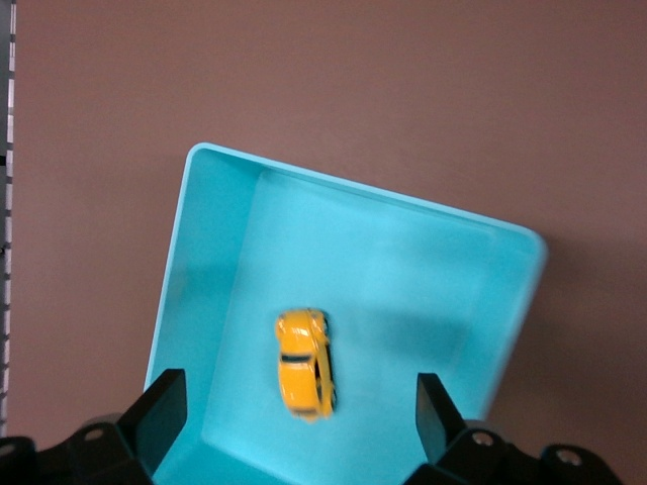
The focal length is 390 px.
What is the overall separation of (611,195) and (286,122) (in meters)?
0.28

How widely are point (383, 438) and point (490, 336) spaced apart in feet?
0.54

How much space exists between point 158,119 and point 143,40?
80 millimetres

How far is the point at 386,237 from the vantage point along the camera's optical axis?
0.35m

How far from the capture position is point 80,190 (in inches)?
17.03

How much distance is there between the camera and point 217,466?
1.298 ft

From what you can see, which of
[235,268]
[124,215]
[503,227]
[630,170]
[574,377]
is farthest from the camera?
[124,215]

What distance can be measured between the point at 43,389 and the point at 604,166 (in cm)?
63.7

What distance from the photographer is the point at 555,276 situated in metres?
0.32

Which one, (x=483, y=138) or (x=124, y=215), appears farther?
(x=124, y=215)

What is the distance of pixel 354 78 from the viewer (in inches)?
13.50

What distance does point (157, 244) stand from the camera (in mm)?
413

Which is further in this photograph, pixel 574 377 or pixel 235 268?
pixel 235 268

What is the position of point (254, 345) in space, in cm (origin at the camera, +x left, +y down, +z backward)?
(7.3, 9.9, -39.6)

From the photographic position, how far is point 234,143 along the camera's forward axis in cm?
37.8

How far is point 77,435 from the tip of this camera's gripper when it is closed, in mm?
83

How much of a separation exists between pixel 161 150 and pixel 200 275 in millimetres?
152

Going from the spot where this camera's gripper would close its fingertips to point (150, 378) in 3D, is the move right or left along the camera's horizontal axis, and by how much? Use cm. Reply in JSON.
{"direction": "left", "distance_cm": 12.9}

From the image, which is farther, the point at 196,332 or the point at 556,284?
the point at 196,332

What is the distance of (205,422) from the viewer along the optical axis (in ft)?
1.37

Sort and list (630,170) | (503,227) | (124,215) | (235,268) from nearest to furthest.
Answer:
(503,227) → (630,170) → (235,268) → (124,215)

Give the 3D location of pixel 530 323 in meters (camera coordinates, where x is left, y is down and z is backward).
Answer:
(-0.171, 0.065, -0.327)

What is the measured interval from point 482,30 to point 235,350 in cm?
36.7

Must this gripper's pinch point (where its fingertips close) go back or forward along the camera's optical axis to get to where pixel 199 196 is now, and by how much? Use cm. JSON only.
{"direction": "forward", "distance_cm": 14.0}

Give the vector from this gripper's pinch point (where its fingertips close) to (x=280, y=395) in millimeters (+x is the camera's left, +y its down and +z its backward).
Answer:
(36, 88, -231)

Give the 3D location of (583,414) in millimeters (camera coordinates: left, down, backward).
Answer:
(-215, 140, -324)

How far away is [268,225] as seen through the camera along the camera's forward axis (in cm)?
37.8
